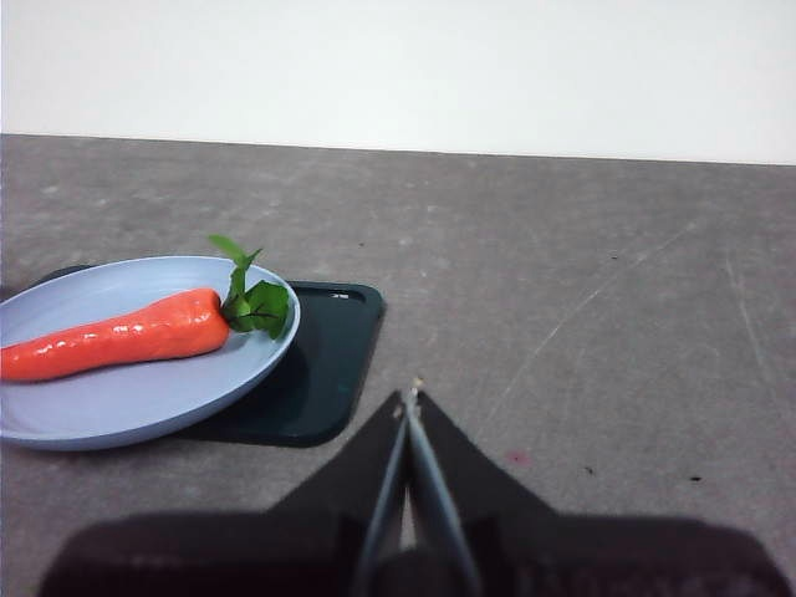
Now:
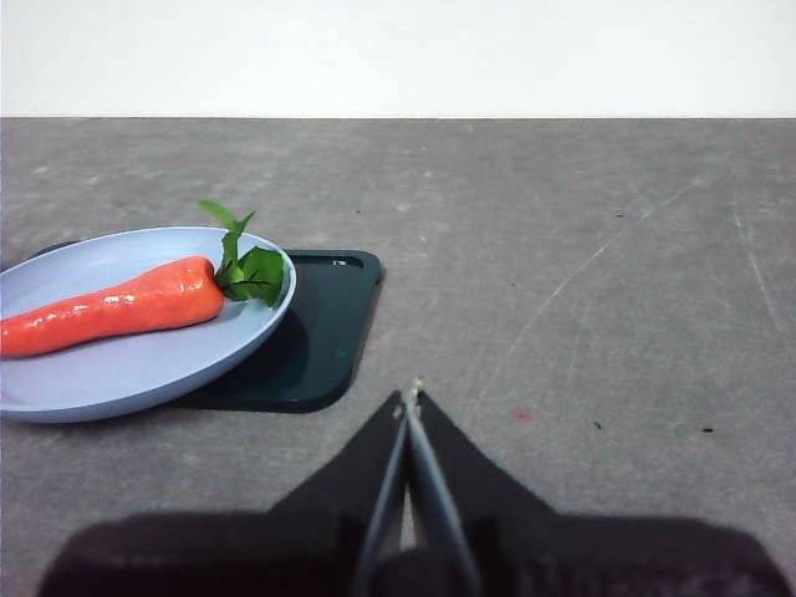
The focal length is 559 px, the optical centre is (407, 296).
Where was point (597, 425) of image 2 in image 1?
[589, 471]
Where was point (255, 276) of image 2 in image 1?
[260, 309]
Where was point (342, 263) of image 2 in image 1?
[344, 296]
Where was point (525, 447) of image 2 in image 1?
hidden
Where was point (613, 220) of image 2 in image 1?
[609, 263]
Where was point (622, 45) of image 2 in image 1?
[622, 90]
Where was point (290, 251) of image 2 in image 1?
[294, 283]
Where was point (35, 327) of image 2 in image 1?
[45, 354]
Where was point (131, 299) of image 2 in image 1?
[139, 329]
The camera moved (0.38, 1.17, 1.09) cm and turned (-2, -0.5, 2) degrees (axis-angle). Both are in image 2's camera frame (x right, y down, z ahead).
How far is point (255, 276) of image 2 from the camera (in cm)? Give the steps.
In image 1: (260, 309)
Lens distortion: small
With the camera's turn undone = (260, 309) rotated by (2, 0.5, -2) degrees = (265, 295)
Disparity in y = 295 - 276 = 19 px
Pixels from centre = 295 - 296 = -1 px
Depth = (focal length * move down - pixels from centre * move ahead) / disparity = (559 * 1.17 - (-1) * 1.09) / 19 = (654.03 - (-1.09)) / 19 = 655.12 / 19 = 34.5 cm
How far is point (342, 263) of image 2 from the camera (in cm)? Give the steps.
In image 1: (344, 296)
Lens distortion: small
With the camera's turn undone = (344, 296) rotated by (2, 0.5, -2) degrees = (349, 279)
Disparity in y = 279 - 263 = 16 px
Pixels from centre = 279 - 296 = -17 px
Depth = (focal length * move down - pixels from centre * move ahead) / disparity = (559 * 1.17 - (-17) * 1.09) / 16 = (654.03 - (-18.53)) / 16 = 672.56 / 16 = 42.0 cm
